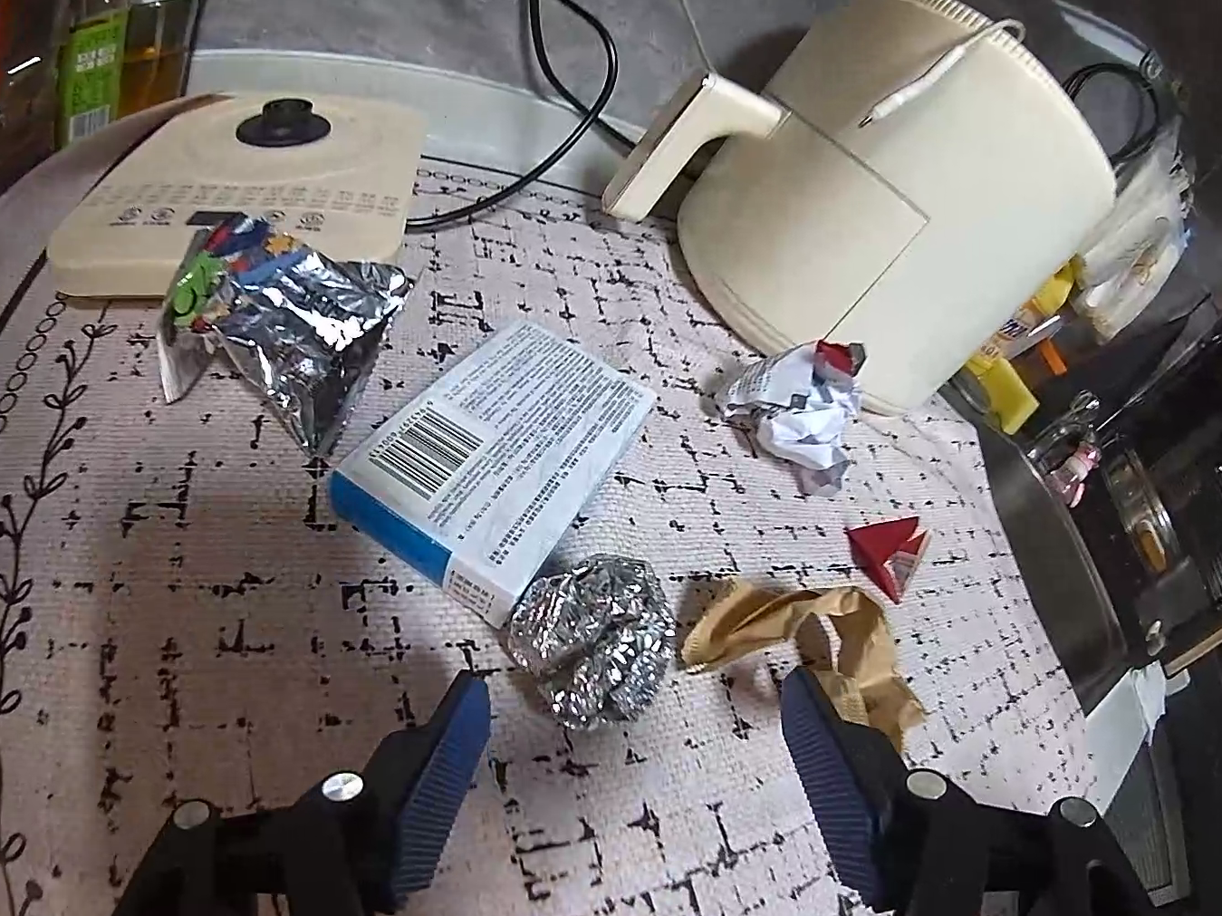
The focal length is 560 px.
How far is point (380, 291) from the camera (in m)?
0.172
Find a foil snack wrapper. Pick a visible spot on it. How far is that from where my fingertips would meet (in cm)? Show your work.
Where the fingertips would meet: pixel (631, 681), depth ~ 13.1 cm
Foil snack wrapper: pixel (590, 631), depth ~ 13.9 cm
Ahead = object depth - fingertip depth = 13.9 - 13.1 = 0.8 cm
Right of the fingertips ~ -1.0 cm
Down from the fingertips ~ -1.1 cm
Distance = sqrt(ahead**2 + right**2 + down**2) = sqrt(0.8**2 + (-1.0)**2 + (-1.1)**2) = 1.7 cm
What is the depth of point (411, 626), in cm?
14.8
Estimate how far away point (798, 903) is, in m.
0.153
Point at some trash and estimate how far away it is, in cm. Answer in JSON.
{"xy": [796, 398], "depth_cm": 24.0}
